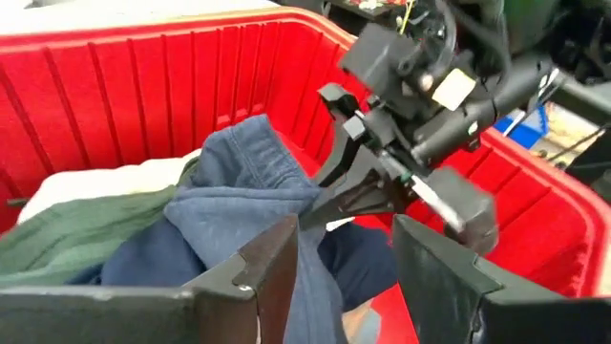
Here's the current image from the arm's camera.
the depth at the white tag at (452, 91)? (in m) That's 0.178 m.
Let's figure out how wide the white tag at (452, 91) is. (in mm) About 22 mm across.
